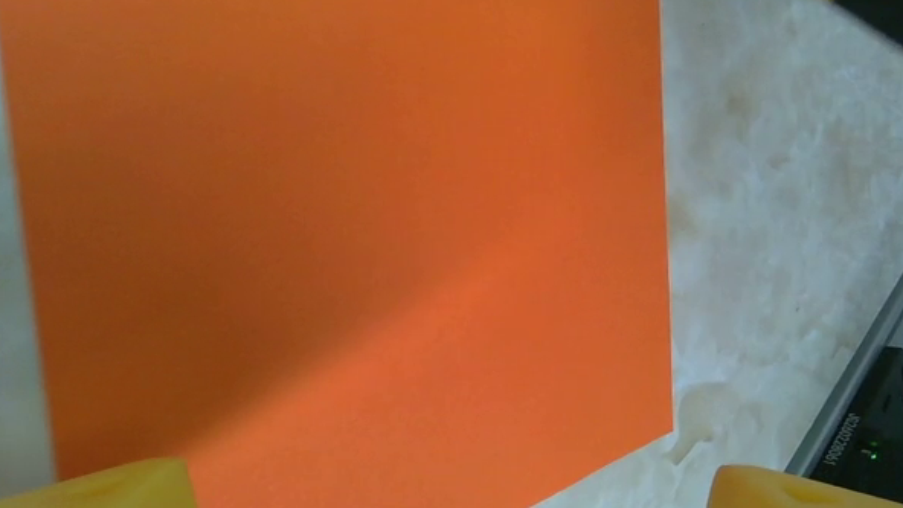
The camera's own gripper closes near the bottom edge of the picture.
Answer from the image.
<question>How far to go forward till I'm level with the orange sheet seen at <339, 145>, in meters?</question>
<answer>~0.063 meters</answer>
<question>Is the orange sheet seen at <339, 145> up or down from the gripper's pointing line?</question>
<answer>up</answer>
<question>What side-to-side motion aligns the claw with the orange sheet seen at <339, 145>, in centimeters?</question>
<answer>2.5 centimeters left</answer>
